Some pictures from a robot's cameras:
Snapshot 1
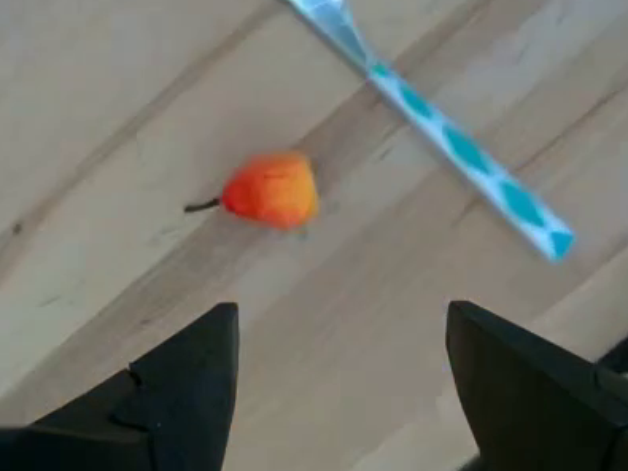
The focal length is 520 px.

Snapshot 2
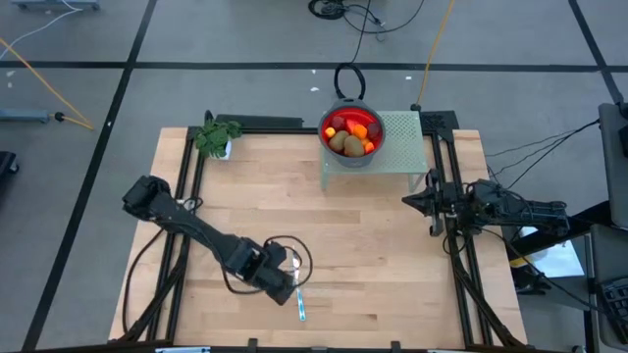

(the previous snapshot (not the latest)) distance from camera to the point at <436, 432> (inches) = 10.3
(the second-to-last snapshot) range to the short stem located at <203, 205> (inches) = 8.1
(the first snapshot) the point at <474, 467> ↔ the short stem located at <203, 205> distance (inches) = 7.8
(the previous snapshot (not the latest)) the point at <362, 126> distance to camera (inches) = 8.2
